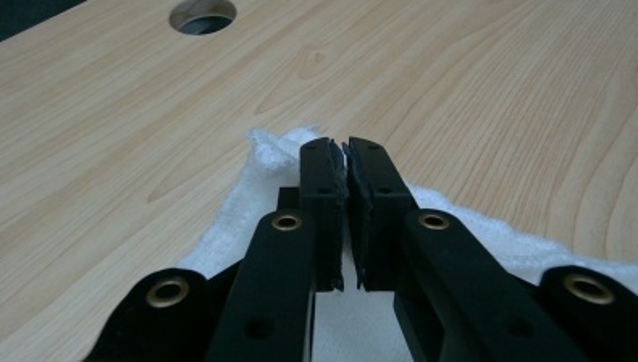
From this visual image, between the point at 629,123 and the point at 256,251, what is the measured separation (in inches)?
9.59

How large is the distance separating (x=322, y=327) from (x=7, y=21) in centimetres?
182.2

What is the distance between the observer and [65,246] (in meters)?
0.160

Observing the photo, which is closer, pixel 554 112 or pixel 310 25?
pixel 554 112

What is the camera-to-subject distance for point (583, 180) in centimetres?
18.5

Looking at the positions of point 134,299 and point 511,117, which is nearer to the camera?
point 134,299

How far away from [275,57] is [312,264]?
196mm

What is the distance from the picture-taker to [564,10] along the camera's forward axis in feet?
0.882

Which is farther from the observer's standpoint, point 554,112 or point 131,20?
point 131,20

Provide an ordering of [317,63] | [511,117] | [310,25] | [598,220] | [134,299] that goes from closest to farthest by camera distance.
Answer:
[134,299]
[598,220]
[511,117]
[317,63]
[310,25]

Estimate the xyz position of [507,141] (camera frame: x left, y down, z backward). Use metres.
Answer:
(-0.107, -0.022, -0.198)

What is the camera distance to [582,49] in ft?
0.799

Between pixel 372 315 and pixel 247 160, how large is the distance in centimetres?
9.9

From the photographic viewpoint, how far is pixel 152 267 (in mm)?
156

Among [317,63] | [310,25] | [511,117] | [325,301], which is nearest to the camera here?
[325,301]

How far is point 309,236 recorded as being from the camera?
0.074 meters

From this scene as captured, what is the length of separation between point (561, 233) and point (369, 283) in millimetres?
130

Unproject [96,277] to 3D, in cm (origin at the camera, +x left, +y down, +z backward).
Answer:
(9.8, 4.2, -15.3)

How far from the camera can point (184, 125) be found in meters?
0.201

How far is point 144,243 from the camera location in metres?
0.162

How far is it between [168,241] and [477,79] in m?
0.205

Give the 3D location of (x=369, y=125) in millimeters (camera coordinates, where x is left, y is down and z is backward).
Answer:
(-29, -32, -203)

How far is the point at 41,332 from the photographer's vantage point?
141mm
